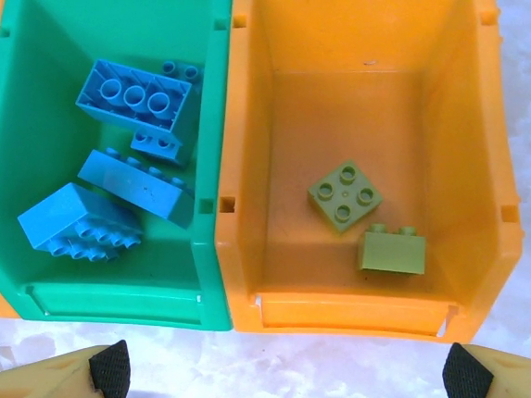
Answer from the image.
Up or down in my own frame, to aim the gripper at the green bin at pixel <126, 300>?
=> down
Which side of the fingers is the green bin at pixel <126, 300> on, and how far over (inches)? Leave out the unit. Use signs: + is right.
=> -3.2
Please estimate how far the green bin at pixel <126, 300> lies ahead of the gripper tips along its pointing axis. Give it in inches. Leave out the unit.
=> 3.3
